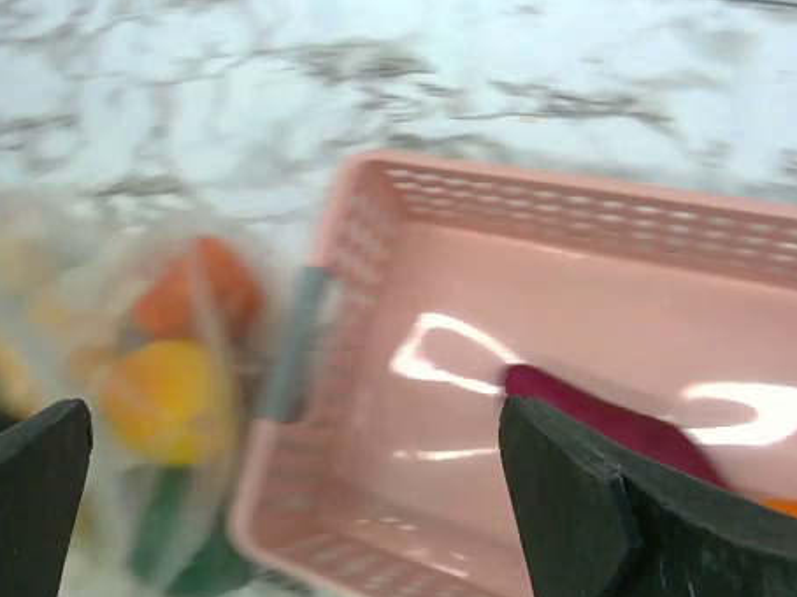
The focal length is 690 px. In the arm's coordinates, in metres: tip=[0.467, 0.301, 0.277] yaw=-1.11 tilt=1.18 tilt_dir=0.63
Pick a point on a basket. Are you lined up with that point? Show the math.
Basket: pixel (464, 429)
Spot straight below the gripper: (487, 473)
Error right in the image ≈ -0.010 m
Error up in the image ≈ 0.024 m
Image right, in the arm's axes = (cos(yaw), sin(yaw)) = (cos(-1.11), sin(-1.11)) = (0.445, -0.896)
Image up, in the arm's axes = (-sin(yaw), cos(yaw)) = (0.896, 0.445)
Move = error right · image right + error up · image up = -0.010 · (0.445, -0.896) + 0.024 · (0.896, 0.445) = (0.017, 0.020) m
Target = tip + move = (0.467, 0.301) + (0.017, 0.020) = (0.484, 0.321) m
Distance to move = √(0.017² + 0.020²) = 0.026 m
Lined up (within 0.02 m)? 0.026 ≥ 0.02, so no
